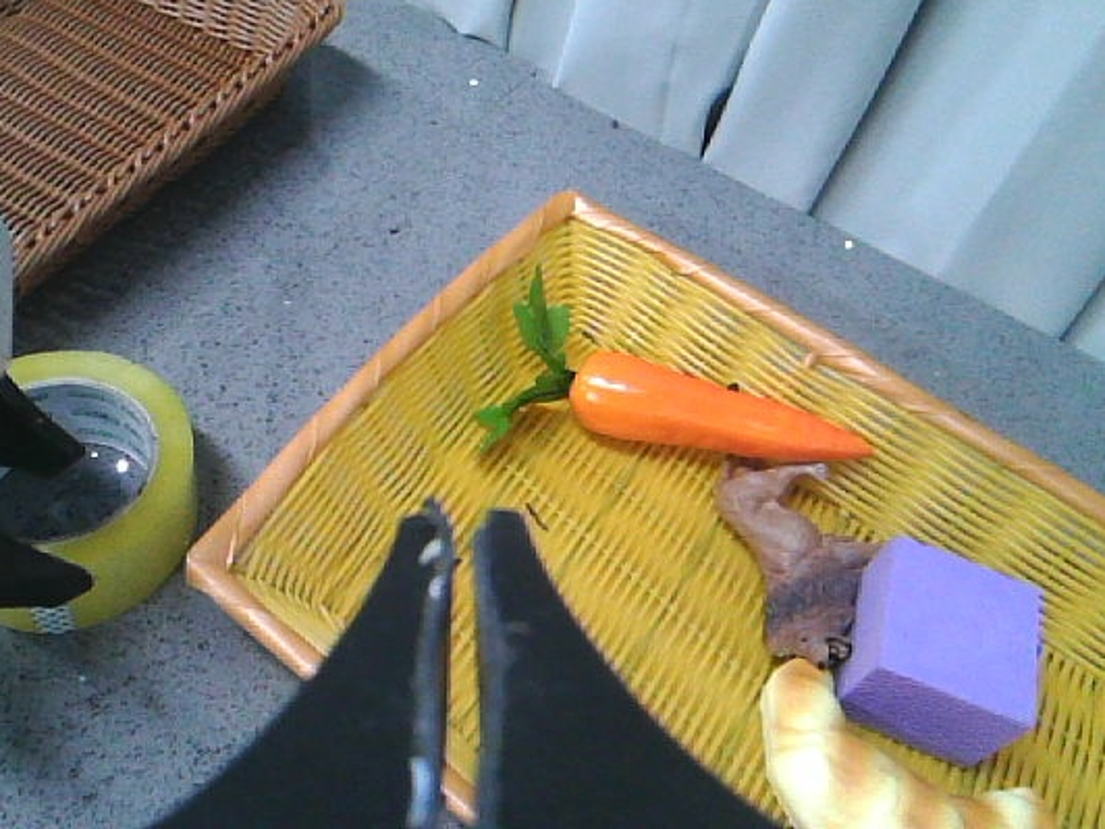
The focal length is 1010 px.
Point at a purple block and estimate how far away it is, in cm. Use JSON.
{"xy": [937, 674], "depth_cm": 39.0}
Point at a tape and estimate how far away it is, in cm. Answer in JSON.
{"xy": [129, 422], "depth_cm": 46.0}
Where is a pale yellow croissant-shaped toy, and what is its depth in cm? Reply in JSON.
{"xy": [836, 782], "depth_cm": 38.2}
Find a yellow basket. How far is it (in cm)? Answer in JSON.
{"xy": [657, 578], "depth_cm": 46.5}
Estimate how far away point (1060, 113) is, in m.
0.531
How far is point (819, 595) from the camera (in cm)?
43.7
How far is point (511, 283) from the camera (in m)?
0.509
